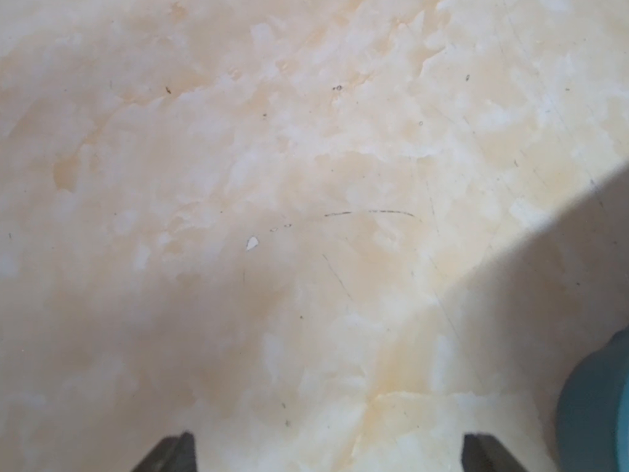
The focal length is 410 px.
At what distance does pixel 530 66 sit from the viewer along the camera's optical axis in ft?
0.788

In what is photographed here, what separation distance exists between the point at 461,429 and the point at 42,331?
0.202 meters

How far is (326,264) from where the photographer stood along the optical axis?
0.211 meters

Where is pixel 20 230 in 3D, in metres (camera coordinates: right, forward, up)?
(-0.151, 0.218, 0.003)

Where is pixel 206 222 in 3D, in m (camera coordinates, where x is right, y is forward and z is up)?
(-0.056, 0.218, 0.007)

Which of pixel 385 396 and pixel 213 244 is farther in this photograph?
pixel 213 244

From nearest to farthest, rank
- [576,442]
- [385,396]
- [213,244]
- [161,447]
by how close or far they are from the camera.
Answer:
[161,447] < [576,442] < [385,396] < [213,244]

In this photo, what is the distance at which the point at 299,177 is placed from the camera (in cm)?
22.4

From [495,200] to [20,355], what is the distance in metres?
0.246

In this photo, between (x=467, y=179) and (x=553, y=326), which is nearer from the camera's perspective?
(x=553, y=326)

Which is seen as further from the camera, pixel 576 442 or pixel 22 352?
pixel 22 352

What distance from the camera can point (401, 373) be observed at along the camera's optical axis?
0.197 meters

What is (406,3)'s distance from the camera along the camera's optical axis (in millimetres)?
253

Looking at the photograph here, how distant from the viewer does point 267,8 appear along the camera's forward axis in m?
0.253

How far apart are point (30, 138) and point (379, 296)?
0.678 ft

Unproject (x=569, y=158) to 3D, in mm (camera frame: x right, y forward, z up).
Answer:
(141, 225, 40)

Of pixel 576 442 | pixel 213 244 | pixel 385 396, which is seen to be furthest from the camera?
pixel 213 244

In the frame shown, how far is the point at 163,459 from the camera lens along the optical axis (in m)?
0.087

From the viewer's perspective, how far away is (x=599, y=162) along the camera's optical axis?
224mm

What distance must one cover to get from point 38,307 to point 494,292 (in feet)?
0.738

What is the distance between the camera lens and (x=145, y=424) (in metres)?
0.193

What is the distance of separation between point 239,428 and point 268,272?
0.068 m
